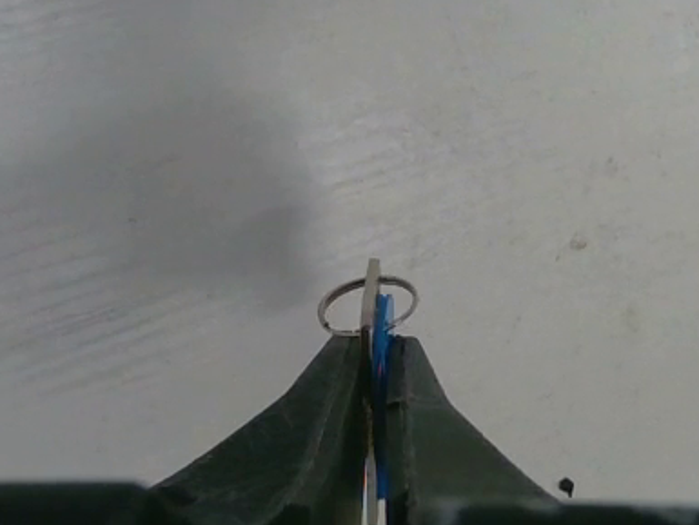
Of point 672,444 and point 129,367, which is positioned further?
point 672,444

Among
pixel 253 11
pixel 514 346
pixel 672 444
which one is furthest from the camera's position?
pixel 672 444

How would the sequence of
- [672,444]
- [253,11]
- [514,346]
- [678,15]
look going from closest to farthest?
[253,11]
[678,15]
[514,346]
[672,444]

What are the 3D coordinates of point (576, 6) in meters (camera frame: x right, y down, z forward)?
(0.055, -0.062, 0.186)

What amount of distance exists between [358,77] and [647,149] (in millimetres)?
82

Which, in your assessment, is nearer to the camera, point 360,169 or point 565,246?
point 360,169

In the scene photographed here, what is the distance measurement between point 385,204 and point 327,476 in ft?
0.389

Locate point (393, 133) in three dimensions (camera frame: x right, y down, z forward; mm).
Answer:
(11, -31, 188)

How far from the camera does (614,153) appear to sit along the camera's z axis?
20.3 cm

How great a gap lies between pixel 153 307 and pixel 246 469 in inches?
4.48

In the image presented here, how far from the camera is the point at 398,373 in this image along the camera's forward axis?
117mm

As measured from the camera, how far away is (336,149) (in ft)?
0.610

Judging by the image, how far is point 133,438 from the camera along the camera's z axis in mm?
202

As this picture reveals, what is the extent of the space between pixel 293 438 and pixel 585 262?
0.143 metres

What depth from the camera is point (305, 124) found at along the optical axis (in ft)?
0.598

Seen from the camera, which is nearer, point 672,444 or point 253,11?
point 253,11

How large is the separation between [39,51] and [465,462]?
0.128 metres

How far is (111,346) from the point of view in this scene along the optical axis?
191 millimetres

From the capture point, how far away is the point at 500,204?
20.1 cm

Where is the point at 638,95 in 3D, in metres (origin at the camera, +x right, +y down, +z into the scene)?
(0.075, -0.043, 0.198)

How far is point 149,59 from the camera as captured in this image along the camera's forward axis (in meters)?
0.170

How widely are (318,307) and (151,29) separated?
0.076 meters

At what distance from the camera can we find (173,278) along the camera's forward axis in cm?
18.9
